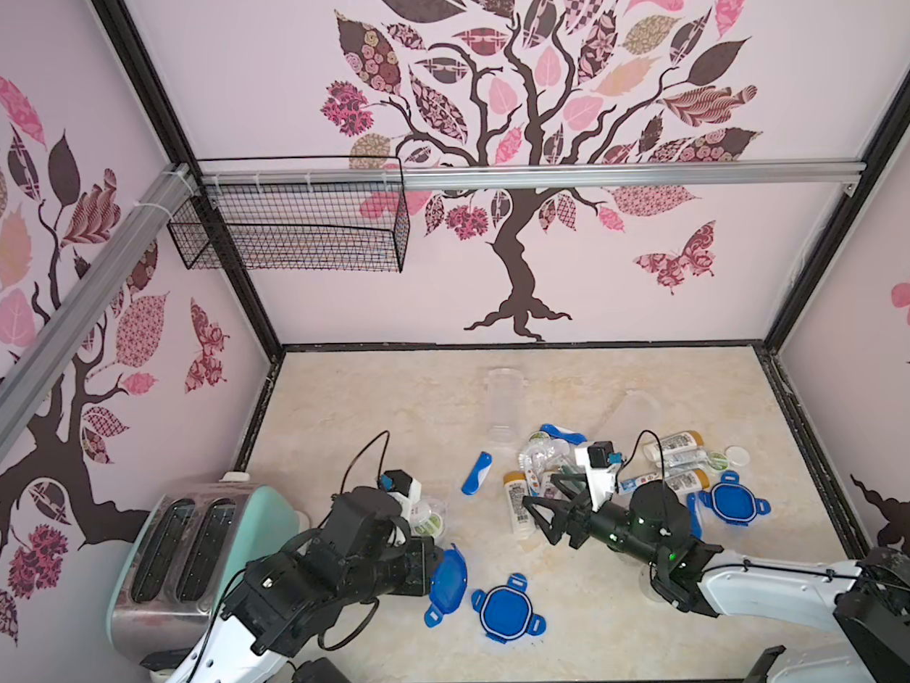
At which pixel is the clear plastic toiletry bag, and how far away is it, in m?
(541, 454), 1.020 m
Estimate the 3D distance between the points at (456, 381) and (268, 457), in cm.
41.7
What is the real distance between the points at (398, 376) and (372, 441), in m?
0.667
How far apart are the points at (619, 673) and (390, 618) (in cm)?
36.8
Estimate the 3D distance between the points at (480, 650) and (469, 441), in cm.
40.0
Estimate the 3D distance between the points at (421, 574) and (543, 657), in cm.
32.5
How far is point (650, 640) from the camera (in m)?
0.831
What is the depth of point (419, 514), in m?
0.807
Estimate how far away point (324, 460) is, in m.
1.057
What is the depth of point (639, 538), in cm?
67.7
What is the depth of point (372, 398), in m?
1.151
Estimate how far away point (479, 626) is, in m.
0.840
